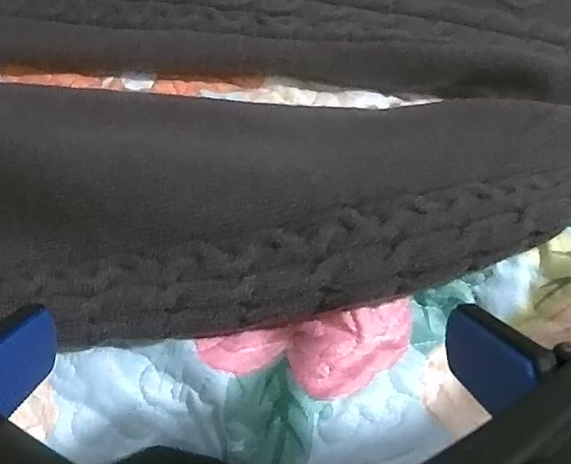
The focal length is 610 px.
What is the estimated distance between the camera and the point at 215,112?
34.8 centimetres

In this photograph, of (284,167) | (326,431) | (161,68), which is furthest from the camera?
(161,68)

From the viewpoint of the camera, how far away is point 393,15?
0.406m

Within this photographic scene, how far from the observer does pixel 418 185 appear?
32.1 cm

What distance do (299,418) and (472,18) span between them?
30.2 centimetres

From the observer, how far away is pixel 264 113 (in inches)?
13.81

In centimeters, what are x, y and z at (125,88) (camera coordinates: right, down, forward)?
(-10.2, -9.1, 37.3)

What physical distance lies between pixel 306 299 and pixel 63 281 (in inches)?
4.85

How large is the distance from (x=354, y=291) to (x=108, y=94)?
7.32 inches

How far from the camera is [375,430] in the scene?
0.270 metres

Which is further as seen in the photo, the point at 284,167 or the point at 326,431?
the point at 284,167

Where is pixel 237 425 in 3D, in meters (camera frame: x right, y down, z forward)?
(-0.021, 0.090, 0.273)

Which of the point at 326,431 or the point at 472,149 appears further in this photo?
the point at 472,149

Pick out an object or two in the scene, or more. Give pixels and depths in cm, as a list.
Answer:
- floral quilt (320,367): 28.4 cm

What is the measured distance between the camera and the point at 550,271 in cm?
30.8

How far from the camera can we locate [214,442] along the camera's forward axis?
0.270 meters

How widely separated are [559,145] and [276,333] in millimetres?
200

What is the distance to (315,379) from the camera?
28.1 cm
